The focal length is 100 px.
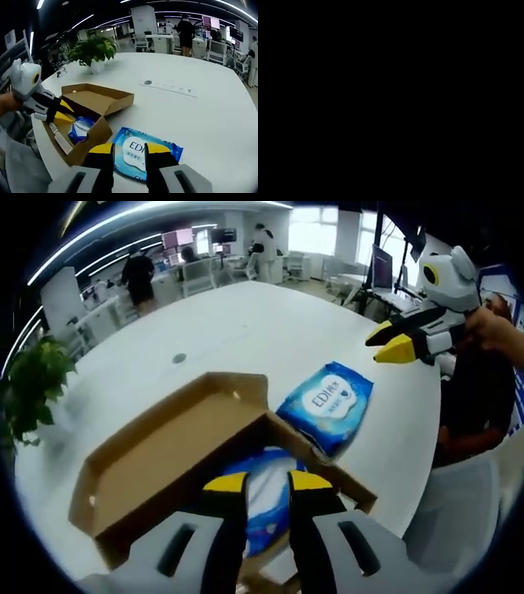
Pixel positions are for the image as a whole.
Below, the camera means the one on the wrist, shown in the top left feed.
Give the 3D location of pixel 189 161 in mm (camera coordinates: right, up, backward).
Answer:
(156, -165, -177)

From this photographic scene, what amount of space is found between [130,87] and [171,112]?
24.6 centimetres

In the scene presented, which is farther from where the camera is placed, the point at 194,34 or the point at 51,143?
the point at 194,34

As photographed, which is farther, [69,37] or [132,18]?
[69,37]

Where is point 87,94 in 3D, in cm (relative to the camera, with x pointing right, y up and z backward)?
(-20.0, 1.2, -44.4)

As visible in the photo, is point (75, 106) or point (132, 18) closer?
point (75, 106)

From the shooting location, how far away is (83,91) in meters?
0.48

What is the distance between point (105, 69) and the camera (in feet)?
2.53

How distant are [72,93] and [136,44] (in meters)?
3.26

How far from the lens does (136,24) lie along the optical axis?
4.44 m

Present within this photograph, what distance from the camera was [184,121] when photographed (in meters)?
0.28

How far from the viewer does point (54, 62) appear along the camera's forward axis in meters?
4.16

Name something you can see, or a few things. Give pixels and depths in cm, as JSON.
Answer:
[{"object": "blue wipes pack", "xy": [134, 152], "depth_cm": 20.3}, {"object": "white table", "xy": [213, 116], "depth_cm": 25.8}]

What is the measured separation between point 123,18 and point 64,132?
640.4 cm

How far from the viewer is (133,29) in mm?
4756

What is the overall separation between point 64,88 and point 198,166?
0.58m

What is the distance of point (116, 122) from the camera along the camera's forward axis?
330 millimetres

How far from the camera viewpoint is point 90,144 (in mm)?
213
